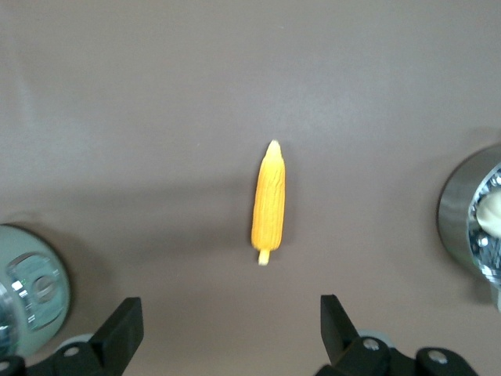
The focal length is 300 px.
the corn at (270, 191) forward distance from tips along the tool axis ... 329mm
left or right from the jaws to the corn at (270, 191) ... right
